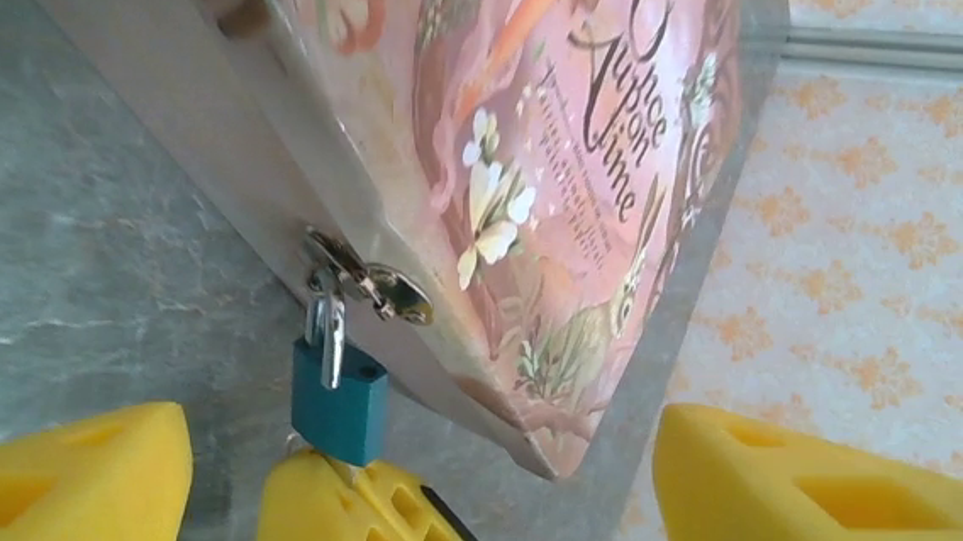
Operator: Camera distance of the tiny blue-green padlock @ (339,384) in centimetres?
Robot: 14.9
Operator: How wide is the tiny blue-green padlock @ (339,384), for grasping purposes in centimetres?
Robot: 2.2
